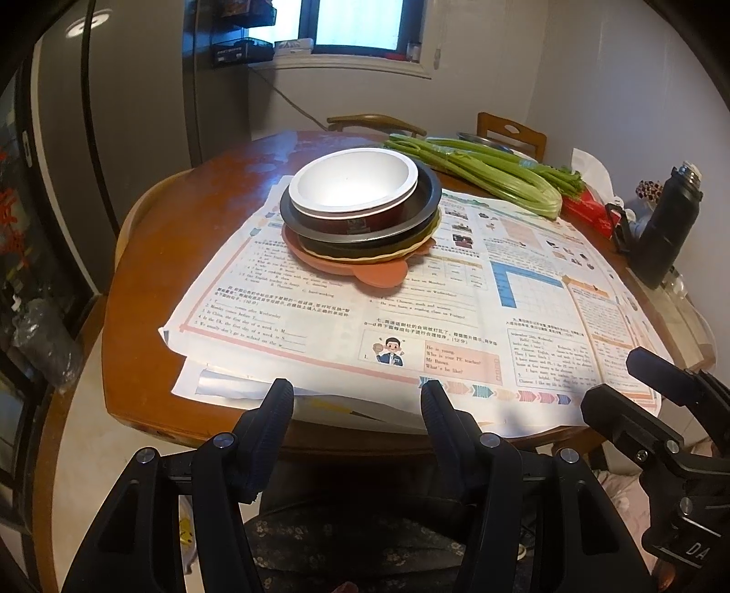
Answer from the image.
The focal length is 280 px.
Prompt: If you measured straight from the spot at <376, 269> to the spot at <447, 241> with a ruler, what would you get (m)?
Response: 0.140 metres

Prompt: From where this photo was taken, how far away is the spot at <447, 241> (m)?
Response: 0.317 metres

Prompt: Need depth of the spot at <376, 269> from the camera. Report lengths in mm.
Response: 224 millimetres

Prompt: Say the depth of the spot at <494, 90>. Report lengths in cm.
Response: 105.4 centimetres

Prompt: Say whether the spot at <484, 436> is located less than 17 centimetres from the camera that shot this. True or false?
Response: true

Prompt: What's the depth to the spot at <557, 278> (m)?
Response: 0.296 metres

